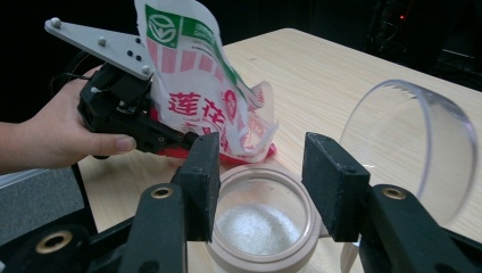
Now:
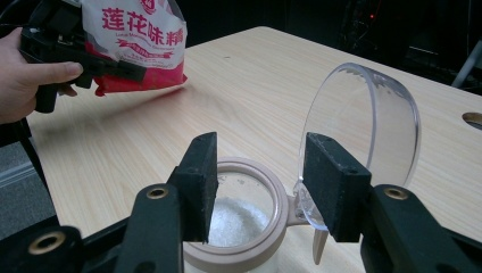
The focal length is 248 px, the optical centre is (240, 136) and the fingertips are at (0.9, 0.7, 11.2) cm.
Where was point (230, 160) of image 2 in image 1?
[259, 167]
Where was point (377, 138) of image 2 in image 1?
[432, 159]
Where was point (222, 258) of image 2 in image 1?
[253, 265]
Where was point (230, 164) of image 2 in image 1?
[258, 171]
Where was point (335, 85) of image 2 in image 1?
[378, 99]
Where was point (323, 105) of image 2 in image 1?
[363, 117]
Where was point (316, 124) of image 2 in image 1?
[353, 136]
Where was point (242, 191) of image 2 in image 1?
[271, 198]
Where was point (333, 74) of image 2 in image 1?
[377, 88]
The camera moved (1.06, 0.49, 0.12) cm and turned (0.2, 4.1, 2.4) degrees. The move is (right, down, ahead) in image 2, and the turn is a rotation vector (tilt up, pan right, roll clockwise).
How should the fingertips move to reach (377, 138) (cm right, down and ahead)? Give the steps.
Same point in image 1: (432, 159)
Lens distortion: small
Corrected for the turn = (432, 159) rotated by (-0.2, -4.1, -2.4) degrees = (406, 151)
Shift in x = 406 - 377 = 29 px
Pixels from centre = 406 - 240 = 166 px
Depth = (focal length × move right - pixels from centre × move ahead) / shift = (248 × 1.06 - 166 × 0.12) / 29 = (262.88 - 19.92) / 29 = 242.96 / 29 = 8.4 cm
Right of the camera = (x - centre x) × depth / focal length = (377 - 240) × 8.4 / 248 = 4.6 cm
Down from the camera = (y - centre y) × depth / focal length = (138 - 136) × 8.4 / 248 = 0.1 cm
From the fingertips = (right, down, depth) - fingertips = (4.6, 0.1, 8.4) - (0.9, 0.7, 11.2) = (3.7, -0.6, -2.8) cm
Between the fingers? maybe
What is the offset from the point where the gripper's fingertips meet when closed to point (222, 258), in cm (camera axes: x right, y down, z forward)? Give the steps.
Same point in image 1: (253, 265)
Lens distortion: small
Corrected for the turn = (253, 265) rotated by (-0.2, -4.1, -2.4) degrees = (241, 266)
Shift in x = 241 - 222 = 19 px
Pixels from centre = 241 - 240 = 1 px
Depth = (focal length × move right - pixels from centre × move ahead) / shift = (248 × 1.06 - 1 × 0.12) / 19 = (262.88 - 0.12) / 19 = 262.76 / 19 = 13.8 cm
Right of the camera = (x - centre x) × depth / focal length = (222 - 240) × 13.8 / 248 = -1.0 cm
Down from the camera = (y - centre y) × depth / focal length = (258 - 136) × 13.8 / 248 = 6.8 cm
From the fingertips = (right, down, depth) - fingertips = (-1.0, 6.8, 13.8) - (0.9, 0.7, 11.2) = (-1.9, 6.1, 2.6) cm
Between the fingers? no
